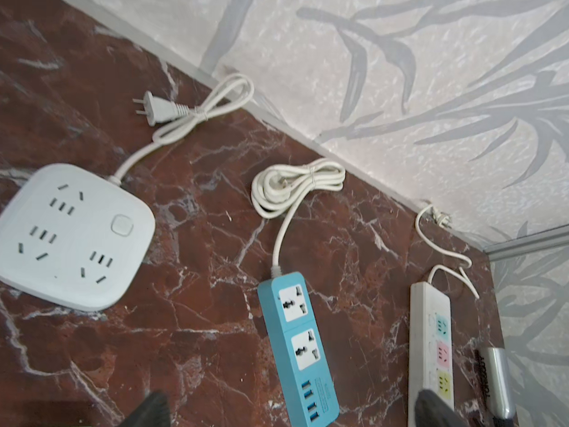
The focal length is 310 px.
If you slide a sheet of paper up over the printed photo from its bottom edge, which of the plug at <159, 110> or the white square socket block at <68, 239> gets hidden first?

The white square socket block

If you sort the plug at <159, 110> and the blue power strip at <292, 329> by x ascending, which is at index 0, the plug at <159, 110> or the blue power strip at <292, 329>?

The plug

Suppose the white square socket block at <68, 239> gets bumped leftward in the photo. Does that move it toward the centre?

No

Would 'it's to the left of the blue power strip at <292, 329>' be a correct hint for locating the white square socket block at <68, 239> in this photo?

Yes

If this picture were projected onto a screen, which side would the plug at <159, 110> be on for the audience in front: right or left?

Left

